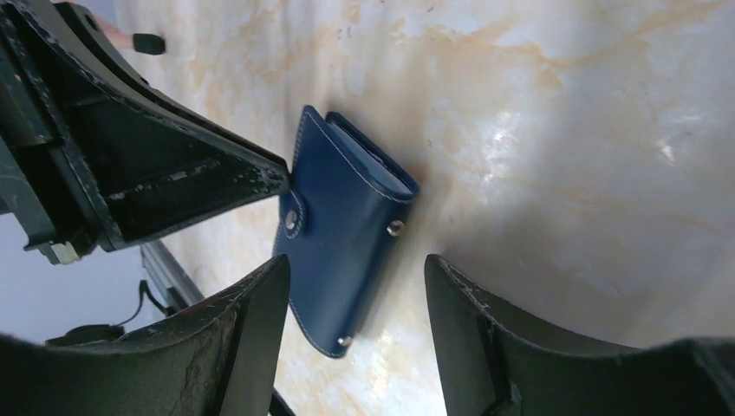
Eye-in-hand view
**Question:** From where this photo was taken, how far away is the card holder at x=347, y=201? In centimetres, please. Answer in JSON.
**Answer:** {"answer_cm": 15.6}

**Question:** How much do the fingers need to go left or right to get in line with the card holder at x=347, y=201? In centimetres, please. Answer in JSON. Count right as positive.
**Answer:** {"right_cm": -0.4}

